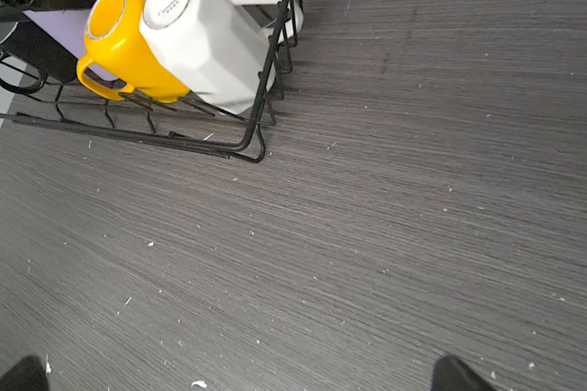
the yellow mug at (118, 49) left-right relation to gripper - left
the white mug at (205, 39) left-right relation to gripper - left
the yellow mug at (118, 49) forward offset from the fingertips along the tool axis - 27.8 centimetres
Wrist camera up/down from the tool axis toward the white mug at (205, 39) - up
